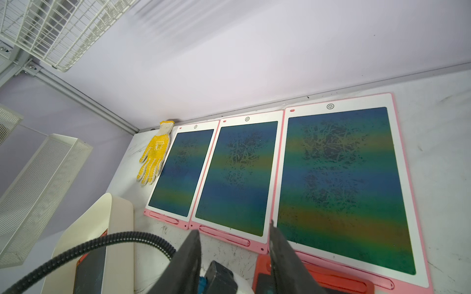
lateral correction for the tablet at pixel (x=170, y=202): Left.
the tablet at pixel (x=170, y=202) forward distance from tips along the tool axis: 272 millimetres.
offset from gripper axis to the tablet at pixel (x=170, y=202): Left: 171 millimetres / down: 247 millimetres.
